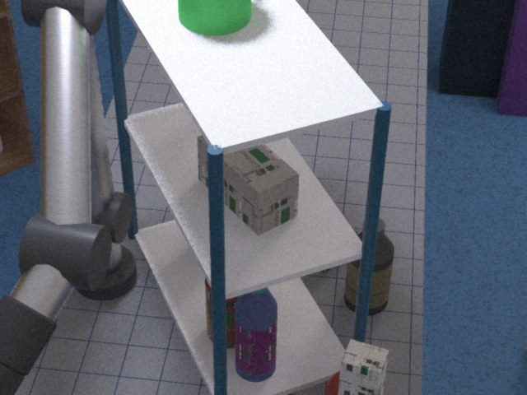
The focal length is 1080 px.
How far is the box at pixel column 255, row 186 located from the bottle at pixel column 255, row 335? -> ~0.7 ft
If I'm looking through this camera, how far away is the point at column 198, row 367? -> ~4.8 ft
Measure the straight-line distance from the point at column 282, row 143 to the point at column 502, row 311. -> ~4.9 ft
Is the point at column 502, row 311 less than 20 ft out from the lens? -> yes
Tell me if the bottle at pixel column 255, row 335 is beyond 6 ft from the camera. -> no
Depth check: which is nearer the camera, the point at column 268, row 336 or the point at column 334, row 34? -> the point at column 268, row 336
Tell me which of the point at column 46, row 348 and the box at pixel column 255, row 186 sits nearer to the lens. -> the box at pixel column 255, row 186
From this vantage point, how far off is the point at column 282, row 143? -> ~4.8 ft
